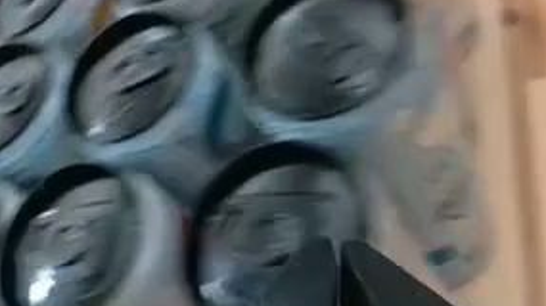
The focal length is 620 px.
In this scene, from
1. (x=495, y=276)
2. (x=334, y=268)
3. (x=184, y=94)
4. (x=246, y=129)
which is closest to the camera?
(x=334, y=268)

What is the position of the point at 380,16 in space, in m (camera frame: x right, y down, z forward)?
(0.030, -0.039, 0.175)

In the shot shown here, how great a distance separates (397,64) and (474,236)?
120 mm

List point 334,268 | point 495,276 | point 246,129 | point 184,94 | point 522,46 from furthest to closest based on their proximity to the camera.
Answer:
1. point 522,46
2. point 495,276
3. point 246,129
4. point 184,94
5. point 334,268

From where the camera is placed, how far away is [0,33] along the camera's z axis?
0.257 metres

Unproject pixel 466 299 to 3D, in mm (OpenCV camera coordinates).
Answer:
(88, 67, 281)

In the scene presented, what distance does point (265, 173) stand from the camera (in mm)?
167

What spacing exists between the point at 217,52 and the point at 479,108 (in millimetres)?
170

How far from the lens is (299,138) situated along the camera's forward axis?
0.168m

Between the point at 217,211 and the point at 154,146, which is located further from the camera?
the point at 154,146

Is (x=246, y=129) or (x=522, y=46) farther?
(x=522, y=46)

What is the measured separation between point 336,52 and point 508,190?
0.531 ft

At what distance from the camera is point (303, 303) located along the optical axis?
0.256ft

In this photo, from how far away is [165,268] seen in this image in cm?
17.6

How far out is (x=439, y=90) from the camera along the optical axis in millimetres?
182

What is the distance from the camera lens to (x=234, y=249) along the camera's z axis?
0.161m

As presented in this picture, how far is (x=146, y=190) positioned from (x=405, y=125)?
0.078 meters

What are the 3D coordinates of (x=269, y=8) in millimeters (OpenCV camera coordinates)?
(-1, -44, 192)

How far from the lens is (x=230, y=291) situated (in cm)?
15.6

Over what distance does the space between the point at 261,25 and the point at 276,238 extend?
0.069 m

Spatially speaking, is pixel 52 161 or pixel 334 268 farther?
pixel 52 161

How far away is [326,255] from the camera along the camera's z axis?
0.316 ft
